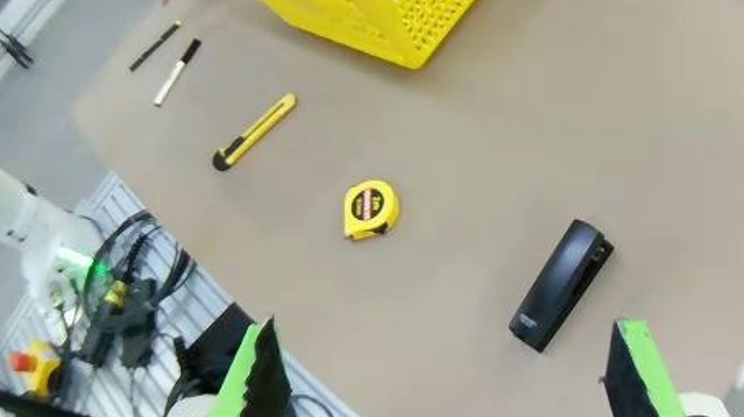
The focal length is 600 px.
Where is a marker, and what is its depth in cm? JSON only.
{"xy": [181, 64], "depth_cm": 94.4}
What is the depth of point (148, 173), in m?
0.836
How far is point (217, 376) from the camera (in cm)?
75.7
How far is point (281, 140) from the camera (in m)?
0.763
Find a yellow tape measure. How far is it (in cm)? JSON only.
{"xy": [370, 204], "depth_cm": 63.3}
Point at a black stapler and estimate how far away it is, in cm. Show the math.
Position in the image: (582, 250)
Opposite edges: (521, 338), (596, 230)
Span in pixels = √((596 − 521)² + (338 − 230)²) = 131 px
Physical span ≈ 11.2 cm
Depth = focal length × physical span ÷ span in pixels = 600 × 11.2 ÷ 131 = 51.3 cm
